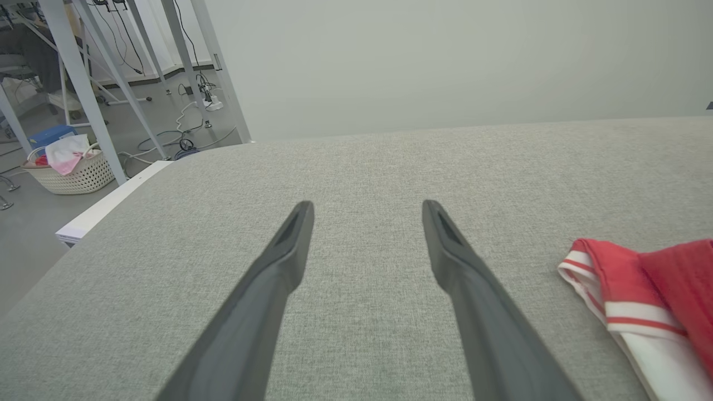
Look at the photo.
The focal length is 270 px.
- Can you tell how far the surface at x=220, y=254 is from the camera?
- 24.0 cm
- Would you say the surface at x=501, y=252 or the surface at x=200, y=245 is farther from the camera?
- the surface at x=200, y=245
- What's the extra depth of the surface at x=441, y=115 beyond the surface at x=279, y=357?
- 47.9 cm
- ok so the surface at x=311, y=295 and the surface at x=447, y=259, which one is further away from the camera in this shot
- the surface at x=311, y=295
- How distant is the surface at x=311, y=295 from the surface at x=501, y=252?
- 14.8 cm
